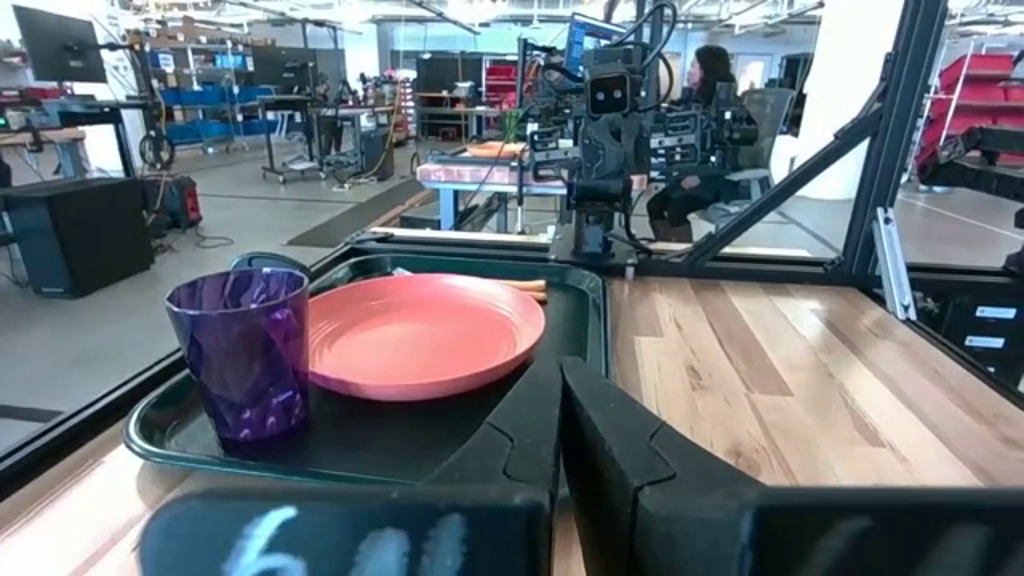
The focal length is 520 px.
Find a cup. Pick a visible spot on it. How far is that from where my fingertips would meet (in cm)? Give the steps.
Where the fingertips would meet: pixel (563, 384), depth: about 11.0 cm
Cup: pixel (240, 362), depth: about 35.3 cm
Ahead = object depth - fingertip depth = 35.3 - 11.0 = 24.3 cm
Right of the fingertips: about -19.8 cm
Down from the fingertips: about 2.8 cm
Straight-line distance = sqrt(ahead^2 + right^2 + down^2) = sqrt(24.3^2 + (-19.8)^2 + 2.8^2) = 31.5 cm
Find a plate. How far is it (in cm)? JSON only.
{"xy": [421, 336], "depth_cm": 53.9}
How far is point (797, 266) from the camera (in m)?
0.744
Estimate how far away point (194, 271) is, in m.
3.227
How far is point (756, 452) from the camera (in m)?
0.382
